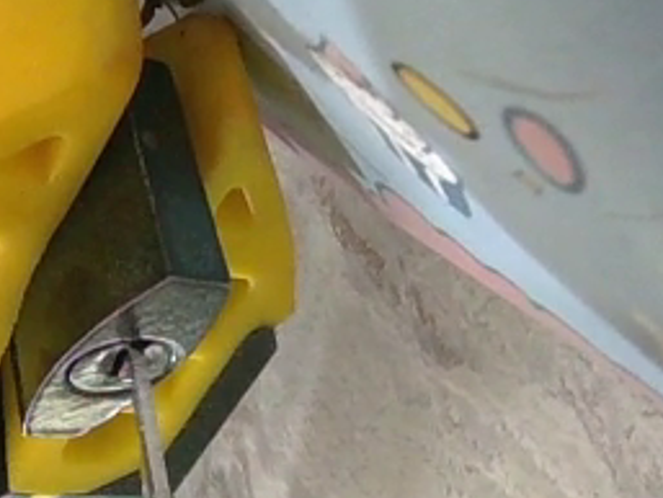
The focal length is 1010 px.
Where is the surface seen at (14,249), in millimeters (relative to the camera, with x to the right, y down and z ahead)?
(-31, 0, 96)

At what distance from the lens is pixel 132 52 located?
0.09 metres

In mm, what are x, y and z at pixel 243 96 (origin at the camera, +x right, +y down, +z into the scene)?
(-9, -15, 102)

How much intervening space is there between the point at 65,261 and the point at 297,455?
0.929 ft

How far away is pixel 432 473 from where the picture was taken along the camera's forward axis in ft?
0.91

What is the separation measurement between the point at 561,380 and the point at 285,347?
17.3cm

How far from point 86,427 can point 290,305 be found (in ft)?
0.09

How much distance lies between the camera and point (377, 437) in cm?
31.0

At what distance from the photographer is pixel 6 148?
88 mm

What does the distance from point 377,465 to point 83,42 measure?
0.780ft

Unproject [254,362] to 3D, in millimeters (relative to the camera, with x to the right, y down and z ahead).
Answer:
(-10, 14, 127)

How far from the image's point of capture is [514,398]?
24.4cm

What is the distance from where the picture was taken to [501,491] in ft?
0.81

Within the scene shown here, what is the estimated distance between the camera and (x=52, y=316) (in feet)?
0.32

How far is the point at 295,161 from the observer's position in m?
0.39

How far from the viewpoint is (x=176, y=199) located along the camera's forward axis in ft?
0.31
